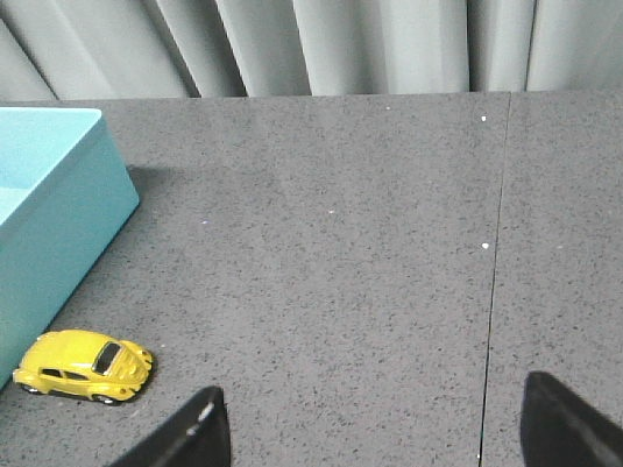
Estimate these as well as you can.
**Question:** Is the yellow beetle less or more of a hazard to an arm working on the right side of the view than to one on the left?
**Answer:** less

**Question:** In a horizontally flipped, selfie-style version of this photo, is the yellow beetle on the right or left?
**Answer:** right

**Question:** Is the blue box at (68,195)'s pixel x-coordinate greater than half the image width?
**Answer:** no

